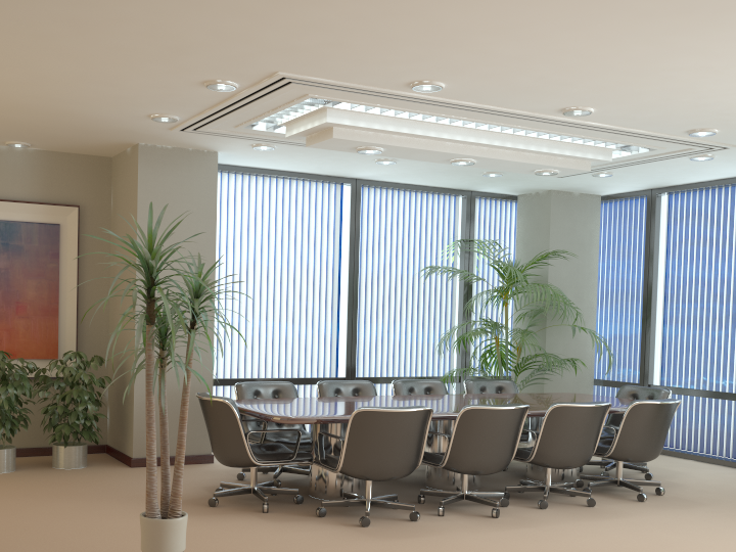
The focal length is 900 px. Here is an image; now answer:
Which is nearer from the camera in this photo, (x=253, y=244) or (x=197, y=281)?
(x=197, y=281)

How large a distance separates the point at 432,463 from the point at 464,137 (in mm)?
2677

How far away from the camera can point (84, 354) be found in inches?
326

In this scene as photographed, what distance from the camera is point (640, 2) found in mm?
4604

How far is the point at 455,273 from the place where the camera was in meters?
10.4

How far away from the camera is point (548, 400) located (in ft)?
27.7

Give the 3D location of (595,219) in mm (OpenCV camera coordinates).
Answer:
(2766, -676, 11327)

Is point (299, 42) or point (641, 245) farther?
point (641, 245)

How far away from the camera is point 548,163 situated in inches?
323

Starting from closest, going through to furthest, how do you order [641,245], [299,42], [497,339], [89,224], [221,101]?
[299,42] < [221,101] < [89,224] < [497,339] < [641,245]

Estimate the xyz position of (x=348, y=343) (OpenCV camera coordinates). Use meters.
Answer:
(-0.23, 0.78, 10.25)

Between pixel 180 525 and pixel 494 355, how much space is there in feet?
22.1

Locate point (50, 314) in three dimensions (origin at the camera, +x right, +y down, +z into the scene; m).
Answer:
(-3.15, 0.38, 8.78)

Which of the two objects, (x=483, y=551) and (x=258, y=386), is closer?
(x=483, y=551)

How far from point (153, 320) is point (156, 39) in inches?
67.6

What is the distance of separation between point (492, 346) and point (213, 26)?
7.24 metres

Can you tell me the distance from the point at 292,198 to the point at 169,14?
5.27 metres

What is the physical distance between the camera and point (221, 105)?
6.80 metres

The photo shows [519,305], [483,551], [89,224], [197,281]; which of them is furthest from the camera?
[519,305]

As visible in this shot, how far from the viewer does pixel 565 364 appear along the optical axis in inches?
409

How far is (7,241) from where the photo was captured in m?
8.60

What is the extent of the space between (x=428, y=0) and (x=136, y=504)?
167 inches

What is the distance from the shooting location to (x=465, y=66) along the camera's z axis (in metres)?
5.76
